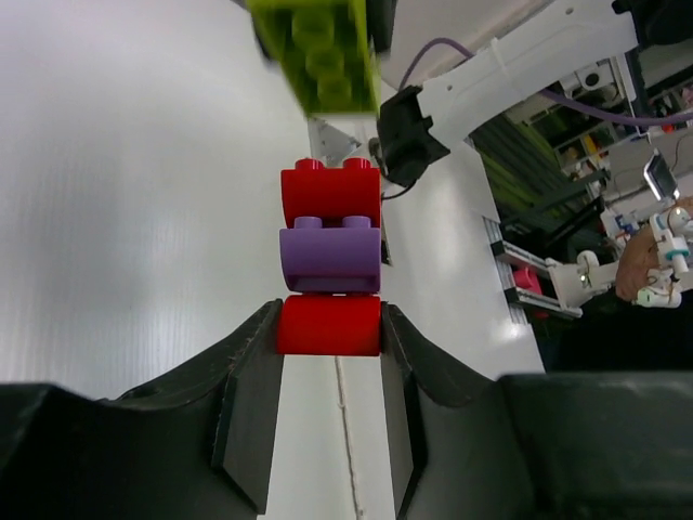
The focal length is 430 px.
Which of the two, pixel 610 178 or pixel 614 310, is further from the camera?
pixel 610 178

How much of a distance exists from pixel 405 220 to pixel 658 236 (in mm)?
506

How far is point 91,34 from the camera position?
0.383 metres

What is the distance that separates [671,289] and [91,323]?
35.25 inches

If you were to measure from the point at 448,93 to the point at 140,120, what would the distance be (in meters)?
0.303

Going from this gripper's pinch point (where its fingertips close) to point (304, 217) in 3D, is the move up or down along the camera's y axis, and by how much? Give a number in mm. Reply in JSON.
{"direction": "up", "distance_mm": 32}

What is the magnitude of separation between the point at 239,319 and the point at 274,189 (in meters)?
0.168

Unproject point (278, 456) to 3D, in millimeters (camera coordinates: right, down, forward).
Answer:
(-62, 171, 367)

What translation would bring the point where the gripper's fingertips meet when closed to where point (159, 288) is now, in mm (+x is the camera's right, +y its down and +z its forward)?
(-149, 5, 195)

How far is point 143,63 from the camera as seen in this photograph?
415 millimetres

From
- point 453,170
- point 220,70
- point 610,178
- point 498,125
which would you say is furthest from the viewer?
point 498,125

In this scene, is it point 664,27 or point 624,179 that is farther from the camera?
point 624,179

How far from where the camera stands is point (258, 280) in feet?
1.385

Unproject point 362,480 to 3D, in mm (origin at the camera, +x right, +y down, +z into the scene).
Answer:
(12, 220, 422)

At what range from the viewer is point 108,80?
0.379m

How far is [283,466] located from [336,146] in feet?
1.306

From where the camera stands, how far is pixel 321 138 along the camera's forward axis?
0.581m

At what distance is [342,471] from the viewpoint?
0.412 metres

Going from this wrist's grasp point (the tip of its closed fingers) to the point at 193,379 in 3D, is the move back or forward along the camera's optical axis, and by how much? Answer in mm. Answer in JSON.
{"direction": "back", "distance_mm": 67}

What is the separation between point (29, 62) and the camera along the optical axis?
333 mm

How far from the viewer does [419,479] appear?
68 mm

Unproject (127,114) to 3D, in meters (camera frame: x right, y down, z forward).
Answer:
(-0.202, -0.132, 0.380)

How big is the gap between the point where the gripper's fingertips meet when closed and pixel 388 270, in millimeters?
446

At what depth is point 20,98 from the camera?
0.318m

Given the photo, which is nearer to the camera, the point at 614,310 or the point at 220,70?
the point at 220,70

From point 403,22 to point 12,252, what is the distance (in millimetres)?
652

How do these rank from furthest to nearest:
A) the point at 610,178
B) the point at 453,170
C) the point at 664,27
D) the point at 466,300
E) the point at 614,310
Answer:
the point at 610,178 → the point at 614,310 → the point at 453,170 → the point at 466,300 → the point at 664,27
